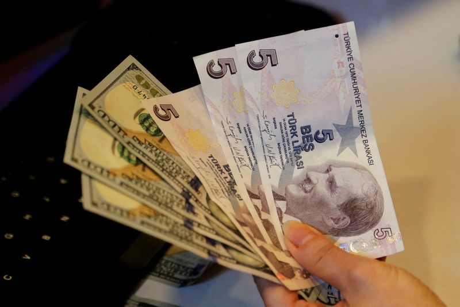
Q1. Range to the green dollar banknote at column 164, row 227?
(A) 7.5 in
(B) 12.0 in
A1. B

